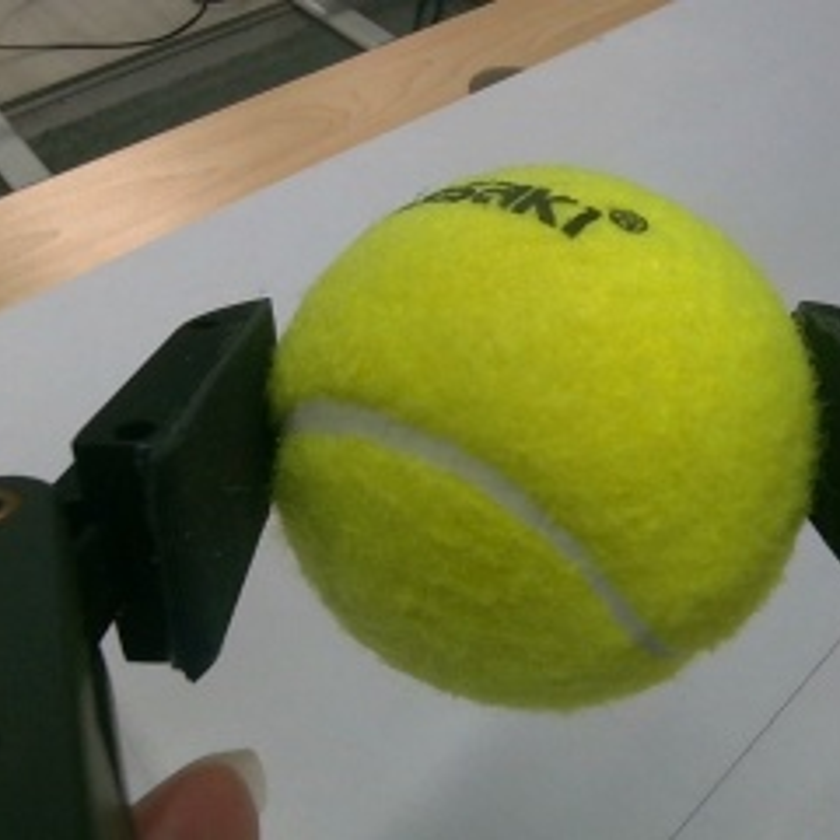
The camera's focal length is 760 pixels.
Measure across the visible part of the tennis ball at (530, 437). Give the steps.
Actual span ≈ 6.6 cm
Edge pixels: (281, 437), (817, 437)
Span in the image = 817 - 281 = 536 px
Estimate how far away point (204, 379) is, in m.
0.086
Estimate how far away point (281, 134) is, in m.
0.414
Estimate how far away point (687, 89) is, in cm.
41.7
